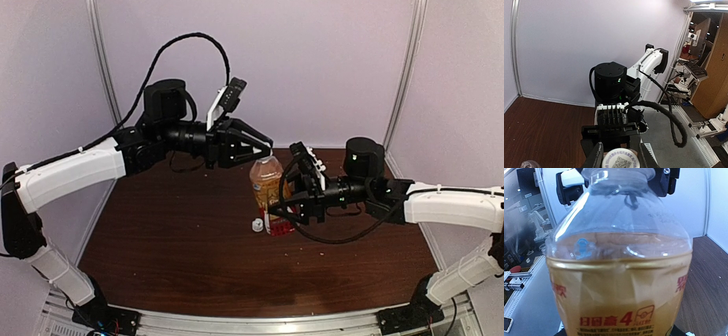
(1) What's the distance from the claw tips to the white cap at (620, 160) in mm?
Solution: Approximately 17 mm.
